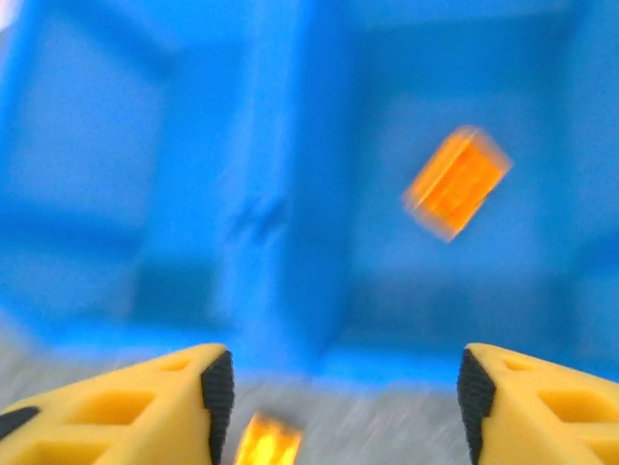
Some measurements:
The TCP, moving up or down in the tool frame to center on the bin near 278,167, needs to go 0.6 inches up.
The axial distance from the jaws to the bin near 278,167 is 3.2 inches.
The horizontal offset in the image from the tool tip to the bin near 278,167 is 1.0 inches left.
